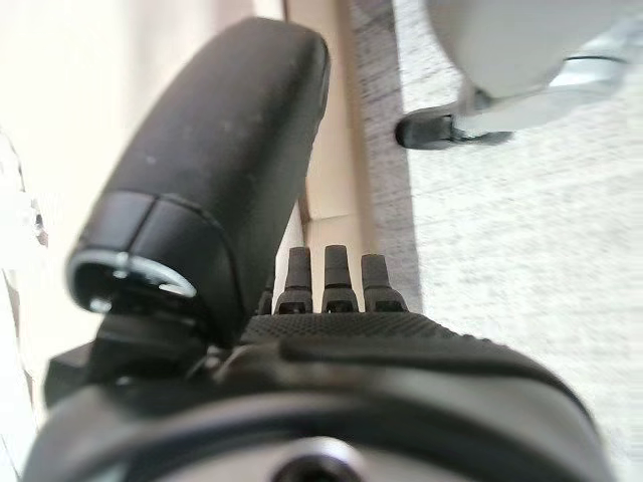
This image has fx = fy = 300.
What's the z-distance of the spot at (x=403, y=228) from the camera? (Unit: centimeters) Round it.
75 centimeters, roughly.
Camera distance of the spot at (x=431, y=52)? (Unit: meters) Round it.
Around 0.66 meters.
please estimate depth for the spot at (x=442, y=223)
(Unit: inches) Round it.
That's 28 inches.
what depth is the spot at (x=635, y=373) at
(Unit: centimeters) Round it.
Roughly 57 centimeters from the viewpoint.
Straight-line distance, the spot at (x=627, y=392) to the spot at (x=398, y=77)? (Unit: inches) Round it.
It's about 31 inches.
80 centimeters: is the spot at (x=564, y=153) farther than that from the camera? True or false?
False
